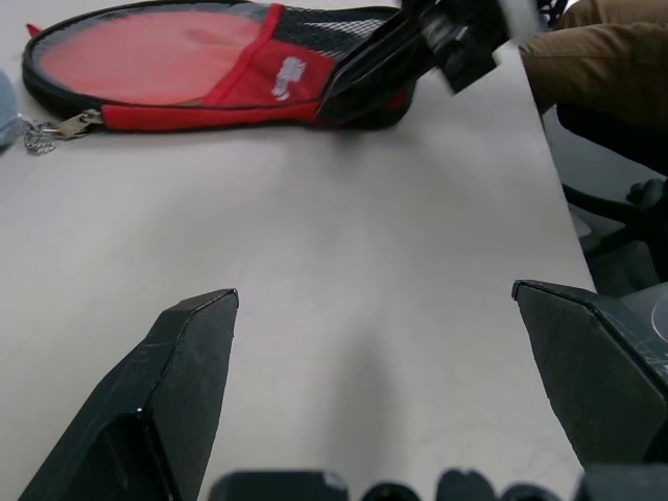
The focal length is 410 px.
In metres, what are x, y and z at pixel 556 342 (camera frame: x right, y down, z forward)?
(0.045, 0.018, 0.084)

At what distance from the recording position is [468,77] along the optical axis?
19.6cm

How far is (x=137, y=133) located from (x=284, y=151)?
0.272ft

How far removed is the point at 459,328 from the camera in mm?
158

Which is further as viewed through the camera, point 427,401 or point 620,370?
point 427,401

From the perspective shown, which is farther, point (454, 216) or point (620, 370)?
point (454, 216)

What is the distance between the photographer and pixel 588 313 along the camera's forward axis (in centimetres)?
7.3

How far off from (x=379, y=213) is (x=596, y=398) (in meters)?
0.139

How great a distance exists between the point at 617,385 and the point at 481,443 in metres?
0.077

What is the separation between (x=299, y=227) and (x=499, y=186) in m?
0.111

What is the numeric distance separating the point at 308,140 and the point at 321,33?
108mm

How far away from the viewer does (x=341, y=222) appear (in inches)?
7.66

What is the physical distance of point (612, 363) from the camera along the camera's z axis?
0.067 m

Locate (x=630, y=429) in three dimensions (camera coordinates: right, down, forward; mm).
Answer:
(46, 27, 64)

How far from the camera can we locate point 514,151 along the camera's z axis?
241 millimetres

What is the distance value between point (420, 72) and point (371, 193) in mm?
65

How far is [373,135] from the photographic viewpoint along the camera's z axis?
0.240 m

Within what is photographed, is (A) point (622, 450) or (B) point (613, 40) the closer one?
(A) point (622, 450)

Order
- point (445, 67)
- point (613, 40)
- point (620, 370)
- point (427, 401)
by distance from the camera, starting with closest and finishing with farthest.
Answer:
point (620, 370)
point (427, 401)
point (445, 67)
point (613, 40)

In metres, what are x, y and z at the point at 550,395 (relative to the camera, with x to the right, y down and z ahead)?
(0.045, 0.030, 0.086)

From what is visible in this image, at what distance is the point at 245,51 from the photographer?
0.273m

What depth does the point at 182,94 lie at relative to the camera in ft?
0.796

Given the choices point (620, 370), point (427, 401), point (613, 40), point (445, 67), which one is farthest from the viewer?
point (613, 40)
